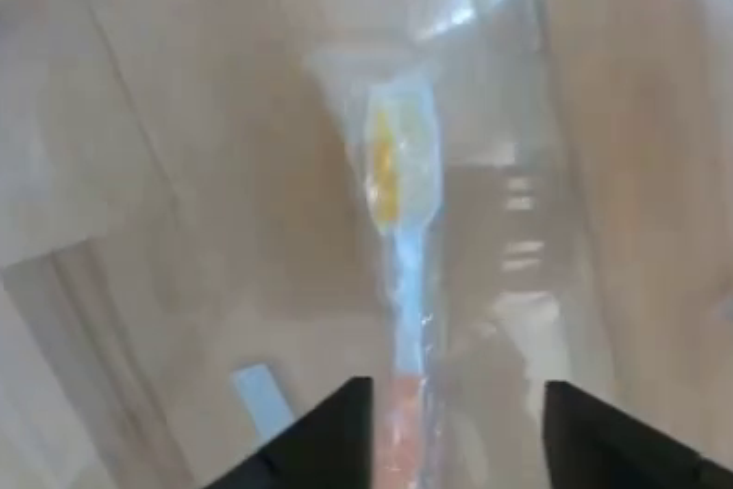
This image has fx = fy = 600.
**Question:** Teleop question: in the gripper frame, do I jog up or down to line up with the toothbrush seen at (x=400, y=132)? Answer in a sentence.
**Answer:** Move the gripper up.

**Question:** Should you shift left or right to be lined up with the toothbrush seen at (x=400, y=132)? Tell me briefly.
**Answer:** The toothbrush seen at (x=400, y=132)? left.

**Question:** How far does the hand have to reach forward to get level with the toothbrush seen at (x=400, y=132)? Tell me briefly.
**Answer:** Estimated 41 millimeters.

